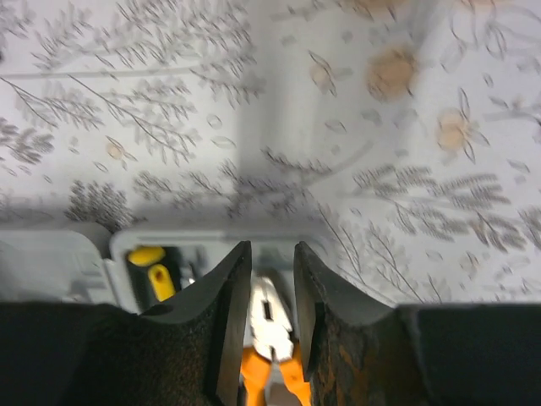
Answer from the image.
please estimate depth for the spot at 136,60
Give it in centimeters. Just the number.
15.7
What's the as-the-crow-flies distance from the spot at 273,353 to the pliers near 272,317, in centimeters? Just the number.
2.6
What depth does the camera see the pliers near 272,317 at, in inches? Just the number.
7.3
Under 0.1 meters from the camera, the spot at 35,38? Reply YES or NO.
NO
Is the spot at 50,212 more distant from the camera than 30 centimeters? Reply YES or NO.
NO
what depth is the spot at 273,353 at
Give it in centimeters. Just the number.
19.5
